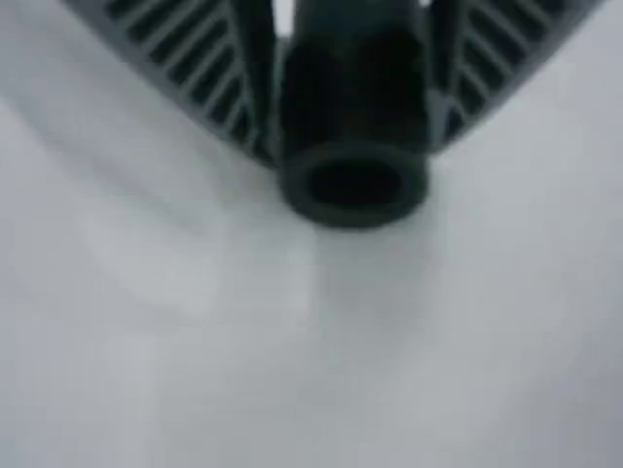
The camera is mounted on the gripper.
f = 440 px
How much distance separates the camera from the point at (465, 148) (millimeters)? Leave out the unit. 117
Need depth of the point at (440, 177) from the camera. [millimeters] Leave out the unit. 122
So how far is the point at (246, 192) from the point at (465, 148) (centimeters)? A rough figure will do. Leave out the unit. 6
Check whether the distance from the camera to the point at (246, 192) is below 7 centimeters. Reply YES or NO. NO
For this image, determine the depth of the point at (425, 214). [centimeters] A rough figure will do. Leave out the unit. 13
